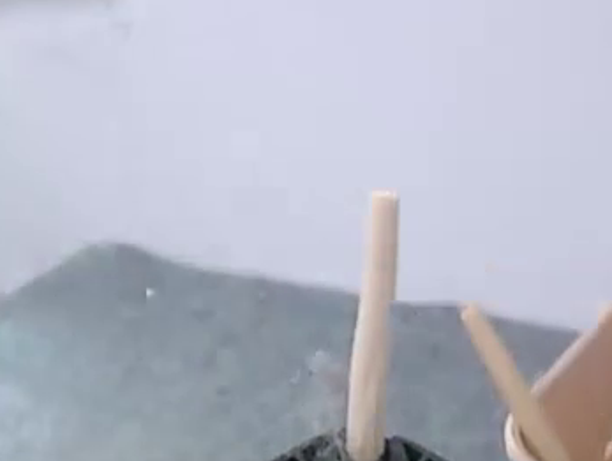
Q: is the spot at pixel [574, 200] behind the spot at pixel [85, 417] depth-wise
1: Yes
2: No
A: 2: No
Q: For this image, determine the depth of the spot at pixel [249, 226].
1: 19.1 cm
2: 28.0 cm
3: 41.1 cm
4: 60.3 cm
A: 4: 60.3 cm
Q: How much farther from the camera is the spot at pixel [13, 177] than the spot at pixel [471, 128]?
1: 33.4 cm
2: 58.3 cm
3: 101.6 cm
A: 1: 33.4 cm
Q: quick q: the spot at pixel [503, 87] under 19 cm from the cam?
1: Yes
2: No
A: 2: No
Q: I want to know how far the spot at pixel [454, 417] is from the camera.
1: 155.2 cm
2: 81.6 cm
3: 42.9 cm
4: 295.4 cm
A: 3: 42.9 cm
